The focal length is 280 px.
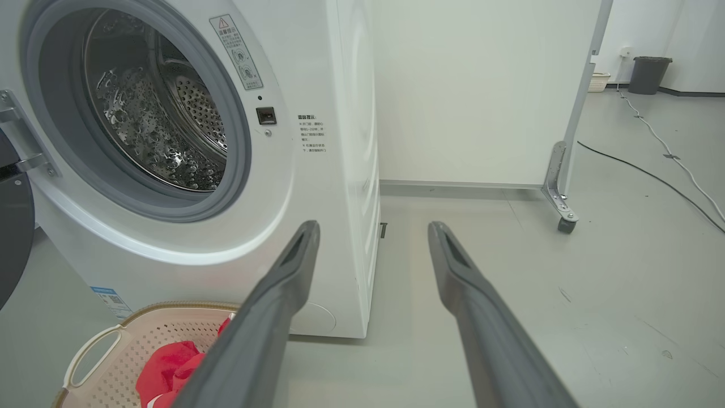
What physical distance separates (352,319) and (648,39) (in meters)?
3.433

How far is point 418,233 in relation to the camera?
33.33 inches

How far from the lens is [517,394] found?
5.2 centimetres

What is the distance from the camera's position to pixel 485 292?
7.4 cm

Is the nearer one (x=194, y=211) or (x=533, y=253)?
(x=194, y=211)

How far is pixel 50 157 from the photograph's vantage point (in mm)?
396

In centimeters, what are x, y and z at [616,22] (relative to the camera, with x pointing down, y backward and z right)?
(-155.8, -227.2, 218.9)

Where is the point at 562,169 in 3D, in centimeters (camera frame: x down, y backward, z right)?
(-10.6, -87.3, 63.5)

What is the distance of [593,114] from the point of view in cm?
176.5

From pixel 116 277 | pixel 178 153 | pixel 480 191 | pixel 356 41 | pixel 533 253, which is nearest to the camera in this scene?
pixel 356 41

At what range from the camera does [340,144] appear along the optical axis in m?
0.322

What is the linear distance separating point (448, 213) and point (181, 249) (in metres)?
0.751

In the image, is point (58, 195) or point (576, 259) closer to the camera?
point (58, 195)

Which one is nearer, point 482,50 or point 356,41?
point 356,41

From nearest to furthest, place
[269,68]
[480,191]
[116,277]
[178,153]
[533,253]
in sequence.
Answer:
[269,68] < [116,277] < [178,153] < [533,253] < [480,191]

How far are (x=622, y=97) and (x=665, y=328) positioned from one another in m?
2.352

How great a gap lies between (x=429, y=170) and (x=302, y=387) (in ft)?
2.342

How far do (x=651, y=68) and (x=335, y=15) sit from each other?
3199mm

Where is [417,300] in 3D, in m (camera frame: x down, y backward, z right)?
(0.223, -0.641, 0.126)

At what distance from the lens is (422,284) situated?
2.229 ft

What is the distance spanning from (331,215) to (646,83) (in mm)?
3224

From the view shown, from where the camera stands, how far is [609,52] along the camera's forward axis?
2.392 meters

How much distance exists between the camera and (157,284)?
507 millimetres
